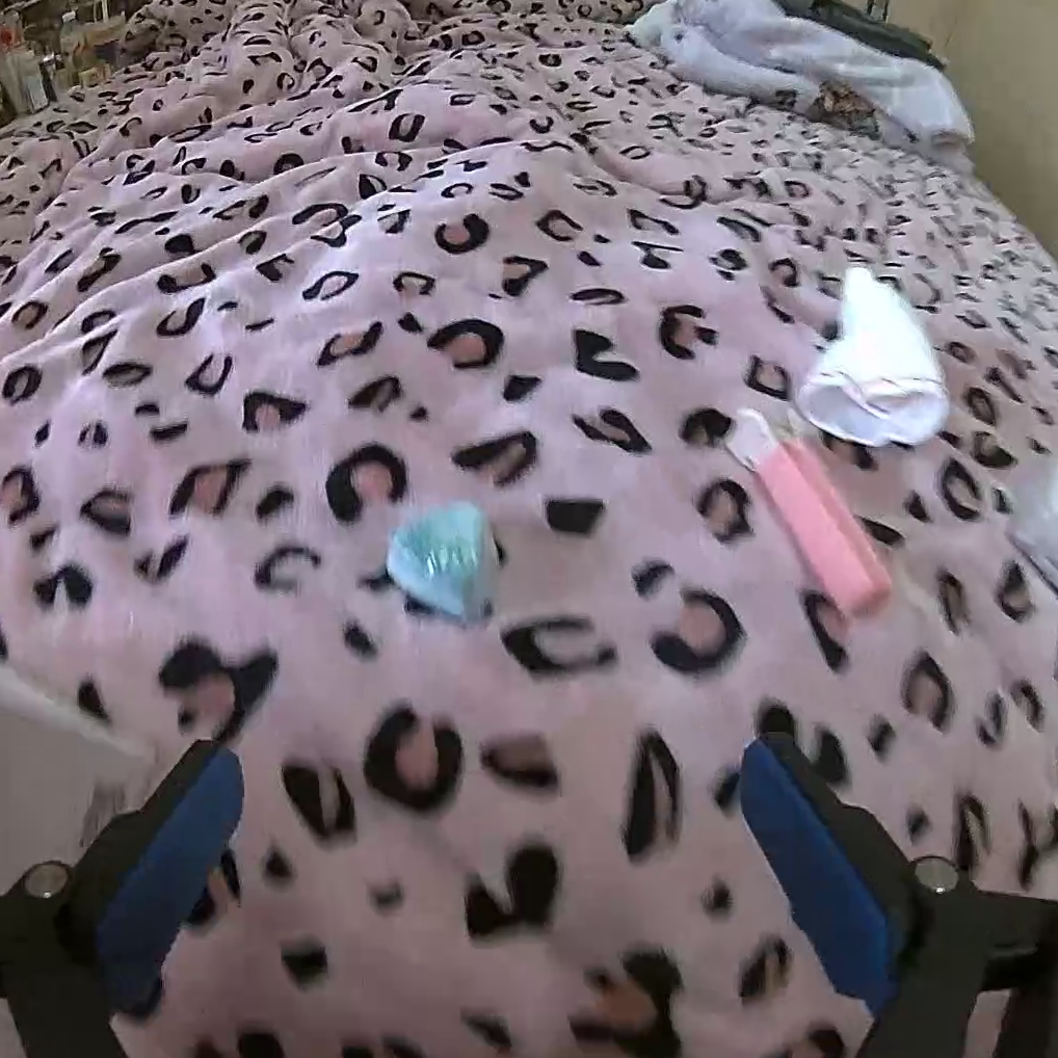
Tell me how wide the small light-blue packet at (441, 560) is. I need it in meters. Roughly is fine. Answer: 0.04m.
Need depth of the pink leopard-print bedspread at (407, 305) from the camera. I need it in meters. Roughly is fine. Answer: 0.32m.
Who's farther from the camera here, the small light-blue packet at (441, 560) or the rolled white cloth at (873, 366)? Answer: The rolled white cloth.
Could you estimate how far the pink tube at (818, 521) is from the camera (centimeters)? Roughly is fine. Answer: 24cm.
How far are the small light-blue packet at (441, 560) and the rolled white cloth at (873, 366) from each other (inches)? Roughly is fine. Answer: 9in.
